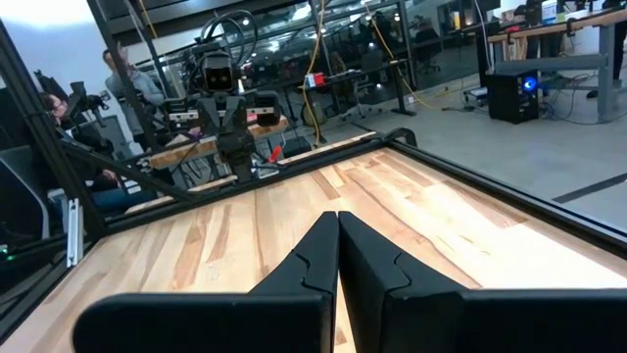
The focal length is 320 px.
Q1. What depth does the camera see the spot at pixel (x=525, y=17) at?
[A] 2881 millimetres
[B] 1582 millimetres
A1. [A]

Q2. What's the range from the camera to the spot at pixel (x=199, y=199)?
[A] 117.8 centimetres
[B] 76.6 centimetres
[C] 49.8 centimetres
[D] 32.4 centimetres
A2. [B]

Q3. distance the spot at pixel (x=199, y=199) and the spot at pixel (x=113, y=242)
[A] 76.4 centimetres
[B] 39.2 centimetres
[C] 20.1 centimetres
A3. [C]

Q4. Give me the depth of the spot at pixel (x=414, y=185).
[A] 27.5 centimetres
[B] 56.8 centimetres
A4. [B]

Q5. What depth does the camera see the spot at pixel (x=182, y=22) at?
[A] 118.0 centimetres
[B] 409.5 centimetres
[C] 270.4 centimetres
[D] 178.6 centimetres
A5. [B]

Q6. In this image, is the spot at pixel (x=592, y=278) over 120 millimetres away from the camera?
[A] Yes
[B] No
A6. [A]

